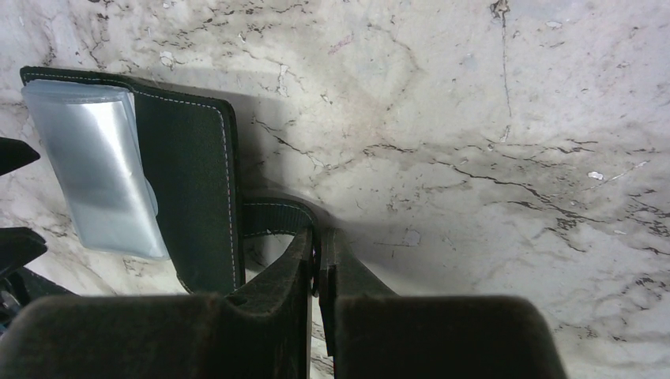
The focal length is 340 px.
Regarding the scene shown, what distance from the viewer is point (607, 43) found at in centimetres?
8.9

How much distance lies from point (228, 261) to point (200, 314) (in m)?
0.137

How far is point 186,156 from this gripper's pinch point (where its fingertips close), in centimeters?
6.8

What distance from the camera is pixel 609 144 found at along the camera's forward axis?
98 millimetres

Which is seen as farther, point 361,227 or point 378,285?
point 361,227

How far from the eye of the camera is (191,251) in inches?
6.81

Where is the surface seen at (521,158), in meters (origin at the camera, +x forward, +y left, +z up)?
(0.109, -0.059, 0.011)

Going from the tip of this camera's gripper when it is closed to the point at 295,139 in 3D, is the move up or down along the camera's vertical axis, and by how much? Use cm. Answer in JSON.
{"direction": "up", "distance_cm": 4.0}

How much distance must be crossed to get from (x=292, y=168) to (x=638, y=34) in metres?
0.117

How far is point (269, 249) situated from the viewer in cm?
17.2

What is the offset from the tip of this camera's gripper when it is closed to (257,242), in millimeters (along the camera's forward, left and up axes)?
(24, 34, -8)

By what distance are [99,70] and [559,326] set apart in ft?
0.771

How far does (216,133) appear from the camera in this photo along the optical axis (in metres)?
0.136

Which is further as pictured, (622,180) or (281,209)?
(281,209)

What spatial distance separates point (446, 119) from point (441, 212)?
0.035 m

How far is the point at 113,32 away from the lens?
0.510 ft

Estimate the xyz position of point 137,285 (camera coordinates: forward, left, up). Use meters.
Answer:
(0.245, 0.144, -0.067)

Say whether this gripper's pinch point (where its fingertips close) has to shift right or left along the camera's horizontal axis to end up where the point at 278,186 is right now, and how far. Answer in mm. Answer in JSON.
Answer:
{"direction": "left", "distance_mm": 20}

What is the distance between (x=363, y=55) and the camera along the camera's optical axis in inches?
4.54

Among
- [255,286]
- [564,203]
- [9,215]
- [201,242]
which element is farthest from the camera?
[9,215]

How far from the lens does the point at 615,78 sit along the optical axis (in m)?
0.091

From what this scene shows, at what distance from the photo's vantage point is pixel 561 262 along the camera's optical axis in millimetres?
117

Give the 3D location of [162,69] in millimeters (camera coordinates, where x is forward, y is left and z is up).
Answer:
(153, 79, 55)

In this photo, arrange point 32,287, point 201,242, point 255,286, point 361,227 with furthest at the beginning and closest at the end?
point 32,287 → point 201,242 → point 361,227 → point 255,286

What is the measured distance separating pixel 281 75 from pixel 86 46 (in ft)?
0.363

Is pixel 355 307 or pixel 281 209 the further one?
pixel 281 209

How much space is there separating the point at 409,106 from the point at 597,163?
59 millimetres
